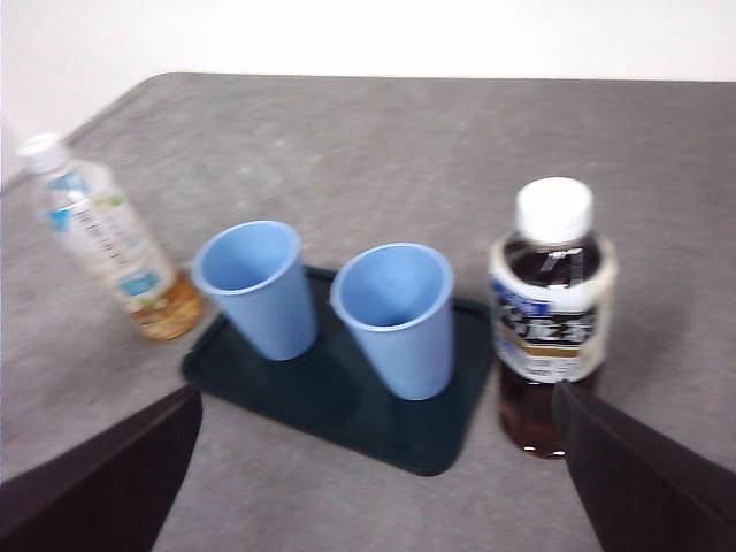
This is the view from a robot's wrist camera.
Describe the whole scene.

Two light blue cups stand on a dark tray on a grey surface. A bottle with a white cap is on each side of the tray, one holding dark liquid and the other amber liquid. Dark gripper fingers reach in from the lower corners.

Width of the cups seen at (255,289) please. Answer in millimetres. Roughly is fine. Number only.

74

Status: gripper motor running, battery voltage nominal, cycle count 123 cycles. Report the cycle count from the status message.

The cycle count is 123 cycles.

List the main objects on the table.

Two bottles, two cups, a tray

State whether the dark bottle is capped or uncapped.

Capped

